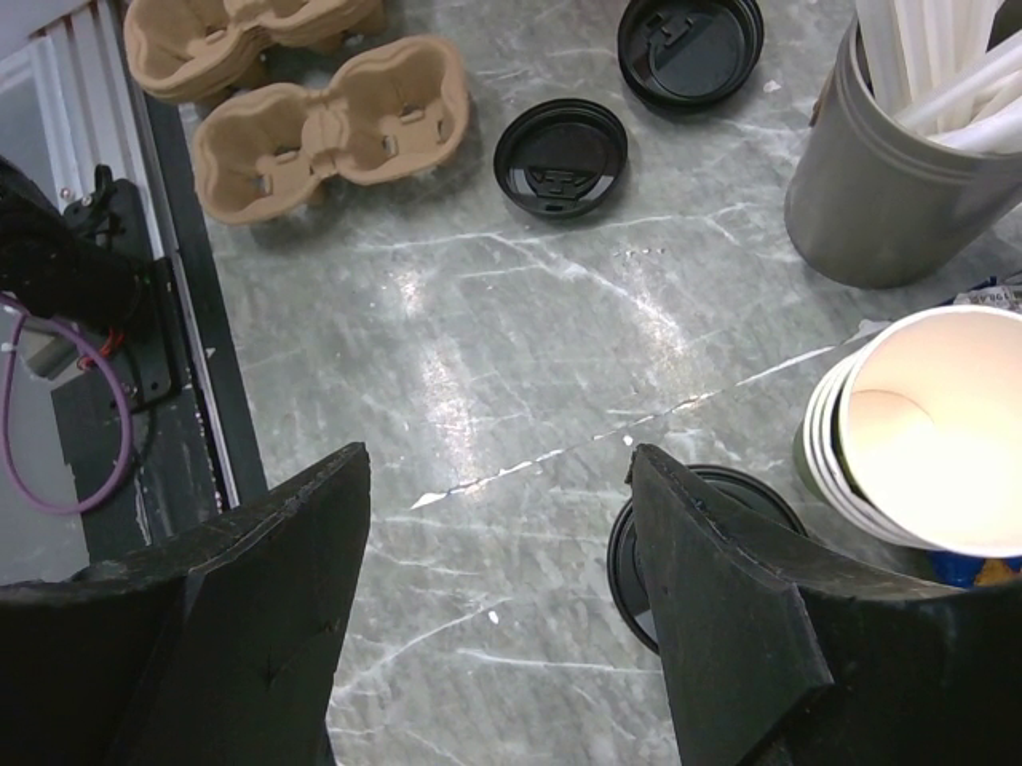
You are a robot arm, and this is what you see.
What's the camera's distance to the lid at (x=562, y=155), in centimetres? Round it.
44
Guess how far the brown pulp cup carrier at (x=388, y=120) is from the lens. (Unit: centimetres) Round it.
48
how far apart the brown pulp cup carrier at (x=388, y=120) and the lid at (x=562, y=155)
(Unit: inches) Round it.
6
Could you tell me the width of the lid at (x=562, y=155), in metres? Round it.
0.09
